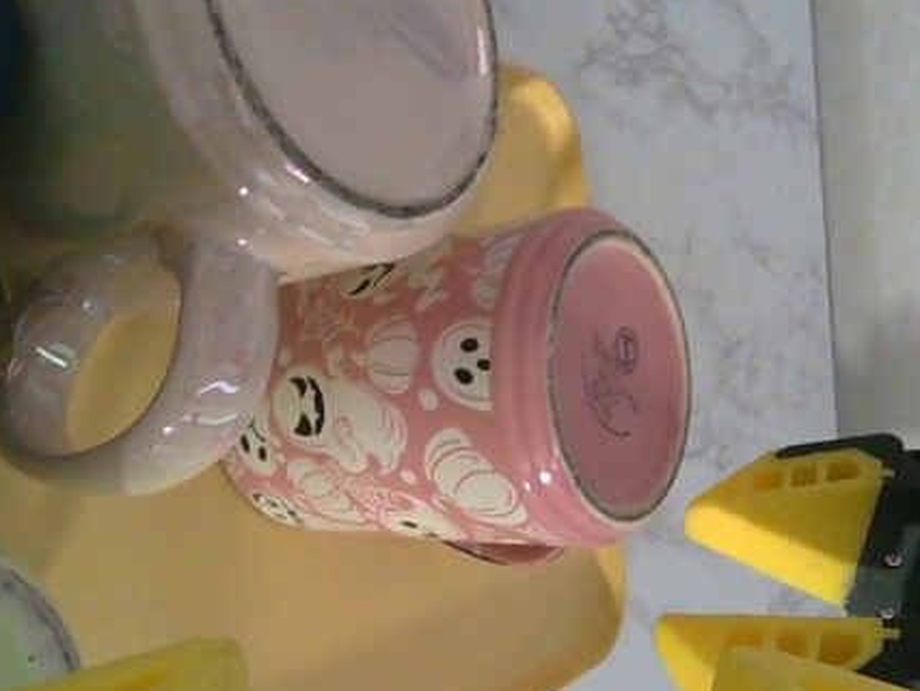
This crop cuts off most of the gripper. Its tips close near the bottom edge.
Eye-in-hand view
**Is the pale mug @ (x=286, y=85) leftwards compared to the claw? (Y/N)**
Y

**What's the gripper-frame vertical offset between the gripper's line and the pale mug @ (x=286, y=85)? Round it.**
2 inches up

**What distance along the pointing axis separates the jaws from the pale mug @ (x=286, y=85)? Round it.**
3 inches

